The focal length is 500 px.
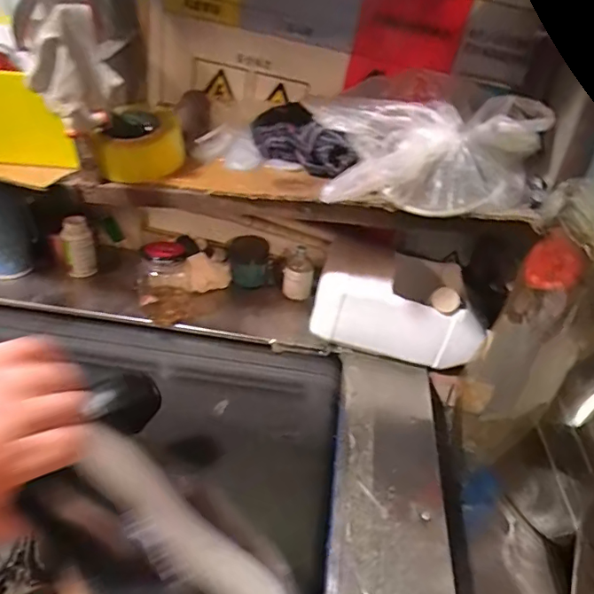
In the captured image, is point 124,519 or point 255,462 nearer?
point 124,519

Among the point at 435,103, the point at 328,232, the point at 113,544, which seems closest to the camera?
the point at 113,544

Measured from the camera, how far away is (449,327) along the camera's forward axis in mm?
740

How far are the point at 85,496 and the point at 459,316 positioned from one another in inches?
22.57

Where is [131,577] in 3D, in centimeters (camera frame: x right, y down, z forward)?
(-10.4, 17.6, 31.4)

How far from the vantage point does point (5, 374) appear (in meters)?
0.294

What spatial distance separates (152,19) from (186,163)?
9.26 inches

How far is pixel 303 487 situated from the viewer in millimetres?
616

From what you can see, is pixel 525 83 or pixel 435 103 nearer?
pixel 435 103

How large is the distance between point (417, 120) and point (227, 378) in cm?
45.4

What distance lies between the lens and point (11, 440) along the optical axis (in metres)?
0.277

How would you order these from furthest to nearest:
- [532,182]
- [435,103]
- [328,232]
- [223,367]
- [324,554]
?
[328,232], [223,367], [532,182], [435,103], [324,554]

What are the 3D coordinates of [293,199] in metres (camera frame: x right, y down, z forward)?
(-0.005, -0.124, 0.639)

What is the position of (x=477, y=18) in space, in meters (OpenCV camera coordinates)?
(0.255, -0.394, 0.706)

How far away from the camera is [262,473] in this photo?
0.613m

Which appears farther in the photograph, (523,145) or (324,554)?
(523,145)

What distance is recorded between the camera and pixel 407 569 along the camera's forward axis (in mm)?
526

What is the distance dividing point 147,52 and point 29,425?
738 mm

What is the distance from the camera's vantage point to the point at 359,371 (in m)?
0.778

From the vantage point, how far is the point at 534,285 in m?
0.625

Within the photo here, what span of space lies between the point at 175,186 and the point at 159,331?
0.280 m

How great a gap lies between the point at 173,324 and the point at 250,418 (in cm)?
22.9

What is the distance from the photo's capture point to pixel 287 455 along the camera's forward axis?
649mm
